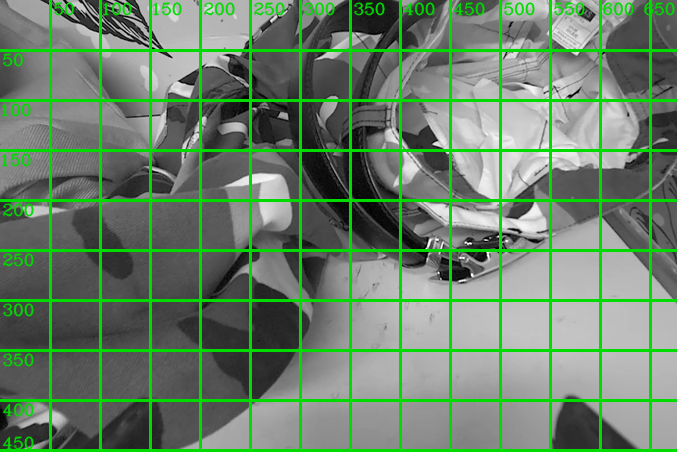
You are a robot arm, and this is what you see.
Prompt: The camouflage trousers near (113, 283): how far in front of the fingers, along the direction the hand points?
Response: 0.048m.

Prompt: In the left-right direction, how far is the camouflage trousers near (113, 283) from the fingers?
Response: Left: 0.087m.

